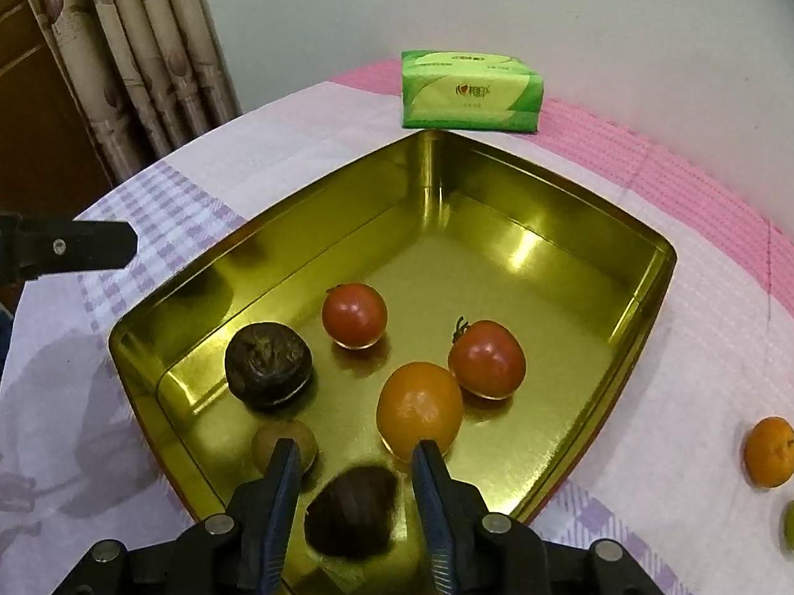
Not the length, the width: how wide is the red tomato at (355, 313)? Answer in meters. about 0.029 meters
Depth of the green tissue pack at (456, 91) from the viewer? Answer in meters. about 0.282 meters
